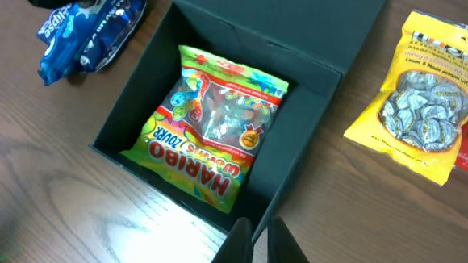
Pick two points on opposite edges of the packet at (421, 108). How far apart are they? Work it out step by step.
Real size ≈ 16.5 cm
Edges: (394, 159), (467, 26)
Apparent size = sqrt((467 - 394)^2 + (159 - 26)^2) = 152 px
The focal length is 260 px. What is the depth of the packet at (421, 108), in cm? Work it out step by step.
Depth = focal length * real size / apparent size = 260 * 16.5 / 152 = 28.2 cm
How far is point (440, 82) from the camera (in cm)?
26.5
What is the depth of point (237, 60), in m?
0.34
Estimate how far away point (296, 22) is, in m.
0.26
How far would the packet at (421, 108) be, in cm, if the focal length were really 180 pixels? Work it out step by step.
Depth = focal length * real size / apparent size = 180 * 16.5 / 152 = 19.5 cm
